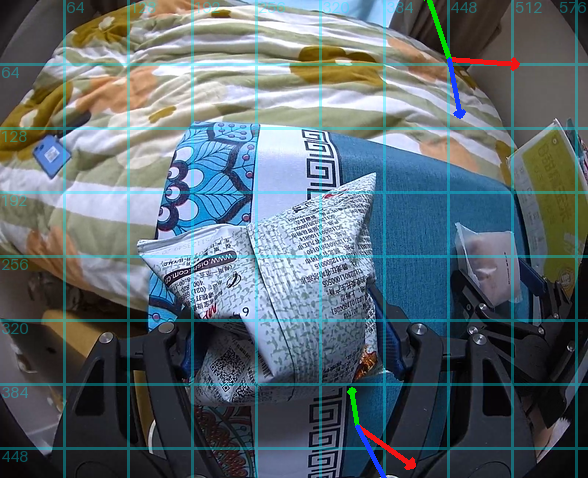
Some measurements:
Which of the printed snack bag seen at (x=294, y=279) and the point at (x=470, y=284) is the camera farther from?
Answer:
point at (x=470, y=284)
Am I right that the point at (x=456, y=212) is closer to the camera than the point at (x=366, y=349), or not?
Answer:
Nope
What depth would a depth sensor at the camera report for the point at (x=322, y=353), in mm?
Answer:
68
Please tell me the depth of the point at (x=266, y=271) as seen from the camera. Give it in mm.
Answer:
76
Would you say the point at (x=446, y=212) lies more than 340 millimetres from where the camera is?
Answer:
Nope
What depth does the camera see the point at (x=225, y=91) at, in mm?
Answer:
415
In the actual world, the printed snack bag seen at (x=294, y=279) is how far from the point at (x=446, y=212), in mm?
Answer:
174
